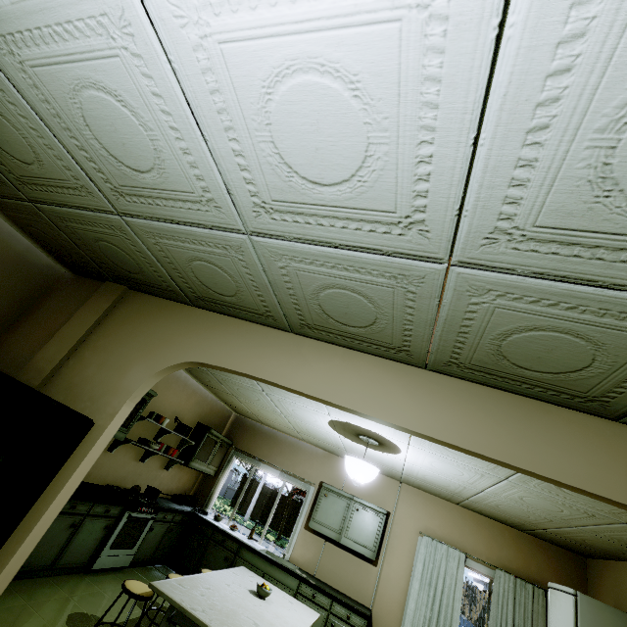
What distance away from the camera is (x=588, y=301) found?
117cm

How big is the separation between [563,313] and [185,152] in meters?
1.71

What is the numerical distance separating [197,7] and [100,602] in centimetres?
539

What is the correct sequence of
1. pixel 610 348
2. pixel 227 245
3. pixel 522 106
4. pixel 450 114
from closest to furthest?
pixel 522 106 < pixel 450 114 < pixel 610 348 < pixel 227 245

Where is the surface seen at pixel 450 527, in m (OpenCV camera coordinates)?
(2.37, 3.72, 5.45)

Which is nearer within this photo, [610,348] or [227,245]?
[610,348]

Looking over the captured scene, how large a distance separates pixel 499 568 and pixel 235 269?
629 cm

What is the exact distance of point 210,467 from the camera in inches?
253

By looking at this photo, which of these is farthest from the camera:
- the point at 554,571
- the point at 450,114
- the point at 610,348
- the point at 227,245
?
the point at 554,571

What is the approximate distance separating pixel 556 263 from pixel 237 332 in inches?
82.9

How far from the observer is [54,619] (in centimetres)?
300

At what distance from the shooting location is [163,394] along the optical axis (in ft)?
17.2

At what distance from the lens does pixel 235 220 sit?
1.60 m

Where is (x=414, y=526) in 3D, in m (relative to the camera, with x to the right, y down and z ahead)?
(1.79, 3.77, 5.54)

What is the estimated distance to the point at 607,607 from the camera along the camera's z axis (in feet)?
12.0

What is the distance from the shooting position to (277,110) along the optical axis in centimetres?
105

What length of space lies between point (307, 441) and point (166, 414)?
2779 millimetres

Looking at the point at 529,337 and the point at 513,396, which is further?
the point at 513,396

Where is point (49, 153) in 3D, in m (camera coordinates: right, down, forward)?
(-1.49, -0.91, 1.77)

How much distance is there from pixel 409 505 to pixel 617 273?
5989 millimetres

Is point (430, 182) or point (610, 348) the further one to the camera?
point (610, 348)

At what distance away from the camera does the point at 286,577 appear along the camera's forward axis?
505cm

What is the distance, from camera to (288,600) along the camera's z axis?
3770 millimetres
